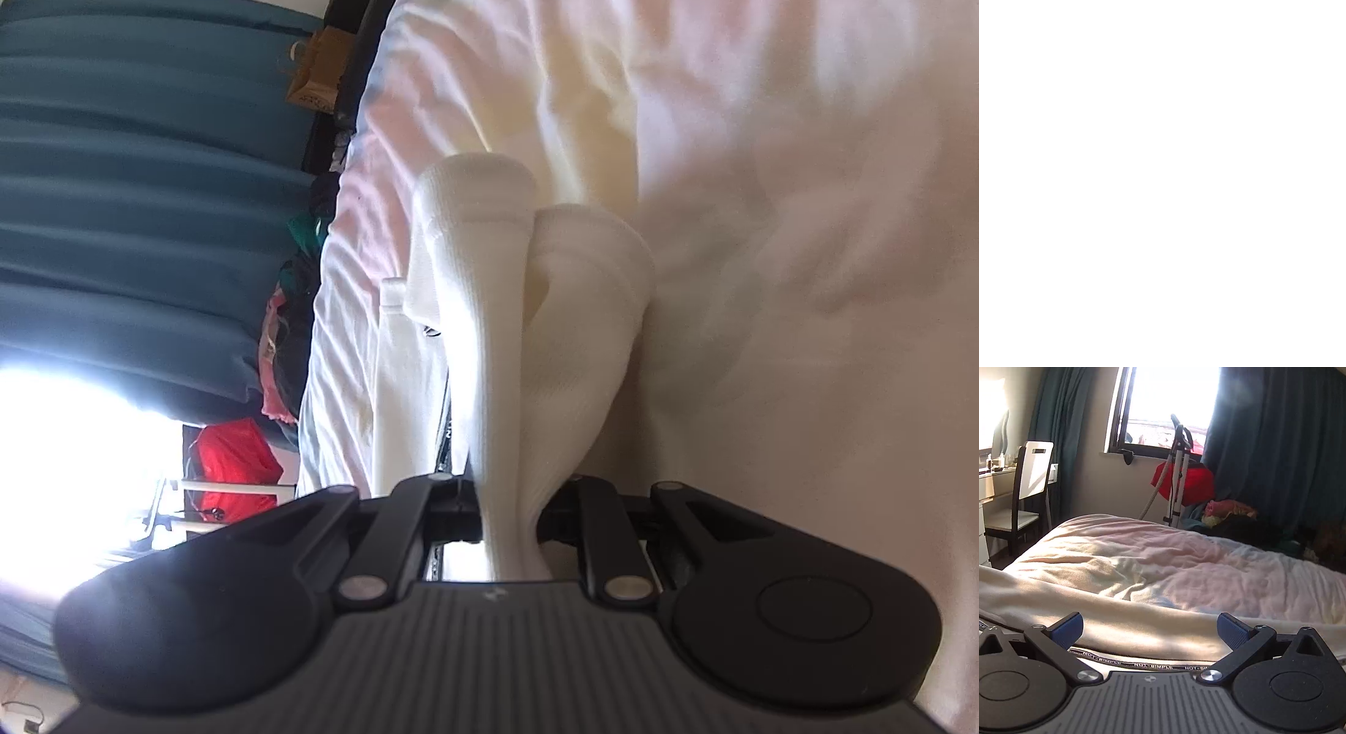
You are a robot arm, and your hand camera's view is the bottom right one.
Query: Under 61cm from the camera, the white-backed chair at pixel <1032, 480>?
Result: no
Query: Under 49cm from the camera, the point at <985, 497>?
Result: no
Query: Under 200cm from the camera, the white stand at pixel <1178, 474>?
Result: yes
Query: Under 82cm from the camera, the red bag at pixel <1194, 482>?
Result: no
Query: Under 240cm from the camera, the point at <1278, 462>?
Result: yes
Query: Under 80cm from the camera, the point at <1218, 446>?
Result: no
